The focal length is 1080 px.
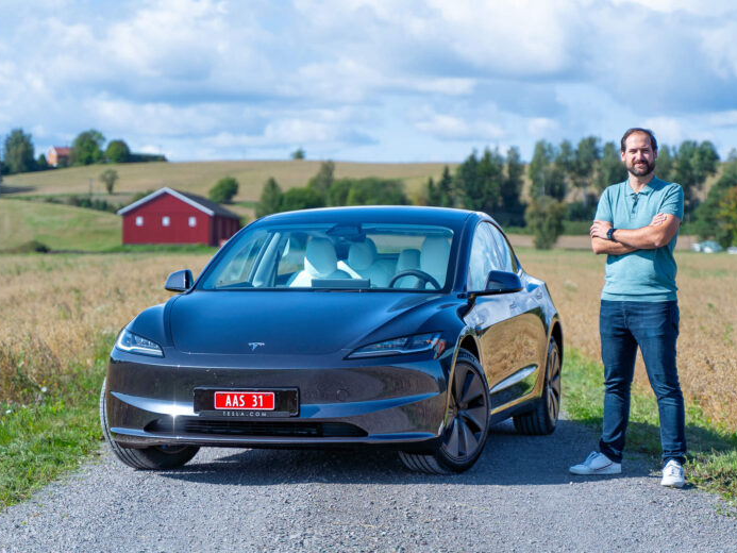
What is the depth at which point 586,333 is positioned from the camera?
46.7ft

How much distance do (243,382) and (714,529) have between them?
2468mm

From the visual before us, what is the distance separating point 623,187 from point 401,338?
170cm

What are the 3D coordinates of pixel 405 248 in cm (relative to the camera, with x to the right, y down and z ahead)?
(24, -19, 711)

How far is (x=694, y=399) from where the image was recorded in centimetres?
905

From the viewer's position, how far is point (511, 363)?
7.19 meters

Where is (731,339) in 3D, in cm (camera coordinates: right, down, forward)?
(434, 76, 1288)

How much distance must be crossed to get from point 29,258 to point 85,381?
173ft

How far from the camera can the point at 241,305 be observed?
6.37 metres

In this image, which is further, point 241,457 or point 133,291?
point 133,291

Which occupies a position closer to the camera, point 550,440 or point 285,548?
point 285,548

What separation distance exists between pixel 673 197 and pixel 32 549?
3.89m

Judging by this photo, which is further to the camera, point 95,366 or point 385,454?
point 95,366

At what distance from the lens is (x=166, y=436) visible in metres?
5.84

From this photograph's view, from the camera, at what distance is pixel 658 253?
20.5ft

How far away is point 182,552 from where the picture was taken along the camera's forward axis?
15.3 ft

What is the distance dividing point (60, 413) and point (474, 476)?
148 inches

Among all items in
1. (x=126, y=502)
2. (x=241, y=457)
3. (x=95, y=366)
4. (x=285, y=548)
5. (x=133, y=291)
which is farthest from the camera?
(x=133, y=291)

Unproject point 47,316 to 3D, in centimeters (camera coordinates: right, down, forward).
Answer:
(-449, 56, 1525)

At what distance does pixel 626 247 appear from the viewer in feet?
20.5

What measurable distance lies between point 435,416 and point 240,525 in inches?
49.9

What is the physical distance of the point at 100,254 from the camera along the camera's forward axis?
71504 millimetres

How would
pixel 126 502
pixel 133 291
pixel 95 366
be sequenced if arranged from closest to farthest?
pixel 126 502 → pixel 95 366 → pixel 133 291
